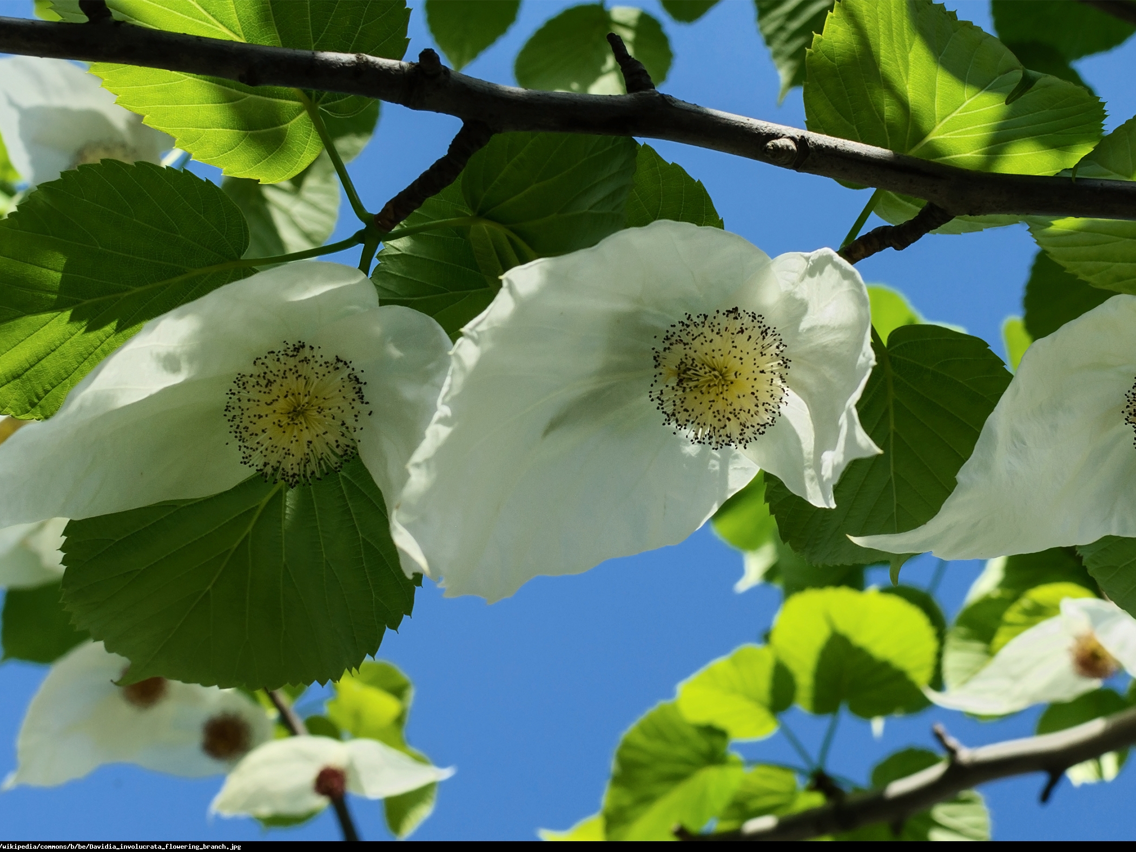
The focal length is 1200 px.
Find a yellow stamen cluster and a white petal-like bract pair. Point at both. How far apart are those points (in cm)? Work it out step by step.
Yellow stamen cluster: at (296, 414), depth ≈ 21.1 cm
White petal-like bract pair: at (1123, 428), depth ≈ 22.7 cm
Difference across the image ≈ 15.2 cm
Depth difference = 22.7 - 21.1 = 1.6 cm
Total distance = √(difference across the image² + depth difference²) = √(15.2² + 1.6²) = 15.3 cm
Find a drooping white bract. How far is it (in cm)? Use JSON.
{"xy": [215, 407], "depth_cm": 21.4}
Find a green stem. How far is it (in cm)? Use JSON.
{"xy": [335, 159], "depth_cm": 22.9}
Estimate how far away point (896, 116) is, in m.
0.227
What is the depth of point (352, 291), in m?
0.199
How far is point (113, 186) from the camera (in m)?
0.213
